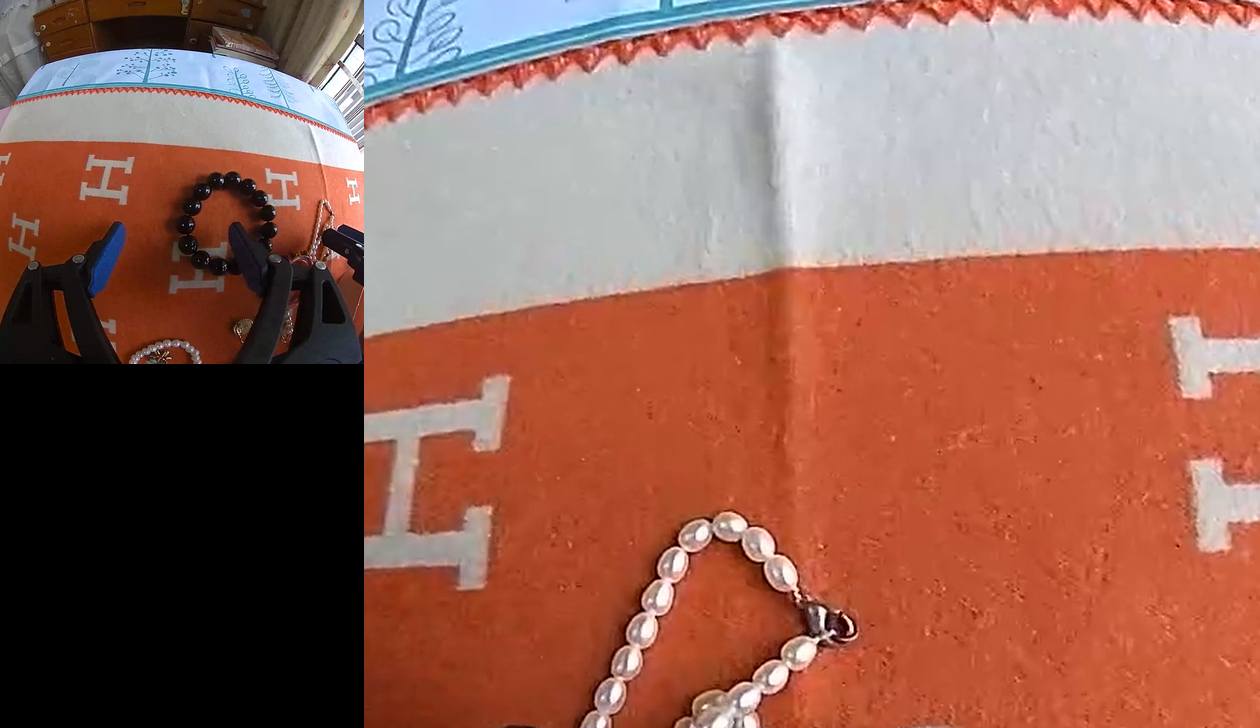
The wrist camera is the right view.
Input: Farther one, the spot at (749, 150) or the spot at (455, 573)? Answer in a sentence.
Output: Of the two, the spot at (749, 150) and the spot at (455, 573), the farther is the spot at (749, 150).
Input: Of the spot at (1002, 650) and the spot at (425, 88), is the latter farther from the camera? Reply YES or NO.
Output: YES.
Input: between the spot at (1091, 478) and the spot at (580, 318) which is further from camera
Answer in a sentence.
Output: Between the spot at (1091, 478) and the spot at (580, 318), the greater distance from the camera belongs to the spot at (580, 318).
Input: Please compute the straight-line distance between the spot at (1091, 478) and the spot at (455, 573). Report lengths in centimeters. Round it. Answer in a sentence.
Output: Taking depth into account, the spot at (1091, 478) and the spot at (455, 573) are 12 cm apart.
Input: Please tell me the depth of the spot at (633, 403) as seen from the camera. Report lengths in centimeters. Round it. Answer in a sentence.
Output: The distance from the camera to the spot at (633, 403) is 16 cm.
